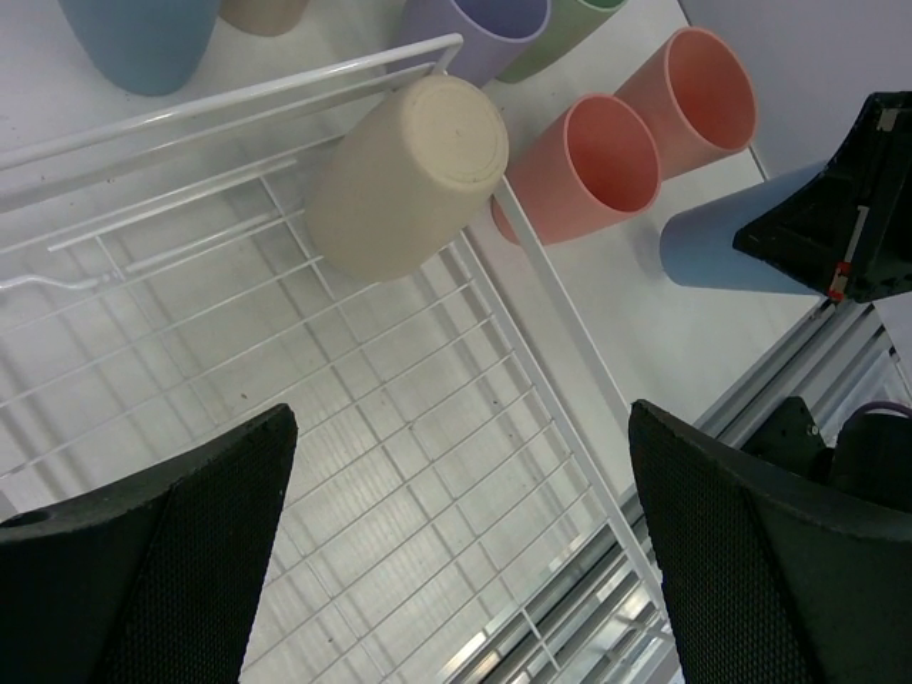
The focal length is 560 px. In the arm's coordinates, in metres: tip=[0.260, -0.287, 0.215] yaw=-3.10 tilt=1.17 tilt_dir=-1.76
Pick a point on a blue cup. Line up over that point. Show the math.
Blue cup: at (147, 43)
Going straight down, the gripper lands at: (300, 448)
Error right in the image ≈ -0.097 m
Error up in the image ≈ 0.184 m
Image right, in the arm's axes = (cos(yaw), sin(yaw)) = (cos(-3.10), sin(-3.10)) = (-0.999, -0.042)
Image up, in the arm's axes = (-sin(yaw), cos(yaw)) = (0.042, -0.999)
Move = error right × image right + error up × image up = -0.097 × (-0.999, -0.042) + 0.184 × (0.042, -0.999) = (0.105, -0.180) m
Target = tip + move = (0.260, -0.287) + (0.105, -0.180) = (0.365, -0.467) m
Distance to move = √(0.105² + (-0.180)²) = 0.208 m
Lined up before moving (within 0.02 m)? 0.208 ≥ 0.02, so no
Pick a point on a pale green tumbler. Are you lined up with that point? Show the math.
Pale green tumbler: at (565, 22)
Going straight down, the gripper lands at: (300, 448)
Error right in the image ≈ 0.133 m
Error up in the image ≈ 0.271 m
Image right, in the arm's axes = (cos(yaw), sin(yaw)) = (cos(-3.10), sin(-3.10)) = (-0.999, -0.042)
Image up, in the arm's axes = (-sin(yaw), cos(yaw)) = (0.042, -0.999)
Move = error right × image right + error up × image up = 0.133 × (-0.999, -0.042) + 0.271 × (0.042, -0.999) = (-0.121, -0.276) m
Target = tip + move = (0.260, -0.287) + (-0.121, -0.276) = (0.139, -0.563) m
Distance to move = √((-0.121)² + (-0.276)²) = 0.301 m
Lined up (within 0.02 m)? 0.301 ≥ 0.02, so no
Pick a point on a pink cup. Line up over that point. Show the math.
Pink cup: at (606, 170)
Going straight down, the gripper lands at: (300, 448)
Error right in the image ≈ 0.181 m
Error up in the image ≈ 0.189 m
Image right, in the arm's axes = (cos(yaw), sin(yaw)) = (cos(-3.10), sin(-3.10)) = (-0.999, -0.042)
Image up, in the arm's axes = (-sin(yaw), cos(yaw)) = (0.042, -0.999)
Move = error right × image right + error up × image up = 0.181 × (-0.999, -0.042) + 0.189 × (0.042, -0.999) = (-0.173, -0.196) m
Target = tip + move = (0.260, -0.287) + (-0.173, -0.196) = (0.087, -0.483) m
Distance to move = √((-0.173)² + (-0.196)²) = 0.261 m
Lined up before moving (within 0.02 m)? 0.261 ≥ 0.02, so no
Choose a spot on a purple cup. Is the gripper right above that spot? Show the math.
Purple cup: at (523, 22)
Going straight down, the gripper lands at: (300, 448)
Error right in the image ≈ 0.101 m
Error up in the image ≈ 0.259 m
Image right, in the arm's axes = (cos(yaw), sin(yaw)) = (cos(-3.10), sin(-3.10)) = (-0.999, -0.042)
Image up, in the arm's axes = (-sin(yaw), cos(yaw)) = (0.042, -0.999)
Move = error right × image right + error up × image up = 0.101 × (-0.999, -0.042) + 0.259 × (0.042, -0.999) = (-0.090, -0.263) m
Target = tip + move = (0.260, -0.287) + (-0.090, -0.263) = (0.170, -0.550) m
Distance to move = √((-0.090)² + (-0.263)²) = 0.278 m
Lined up (within 0.02 m)? 0.278 ≥ 0.02, so no
